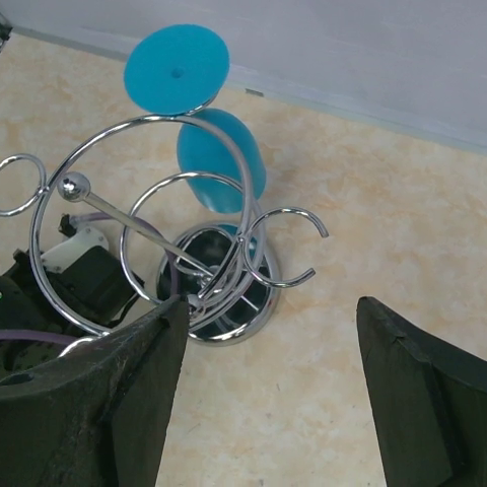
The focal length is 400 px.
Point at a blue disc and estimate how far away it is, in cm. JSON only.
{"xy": [178, 68], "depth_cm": 27.2}
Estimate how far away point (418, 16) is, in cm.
38.0
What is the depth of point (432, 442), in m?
0.078
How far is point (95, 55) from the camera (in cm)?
58.5
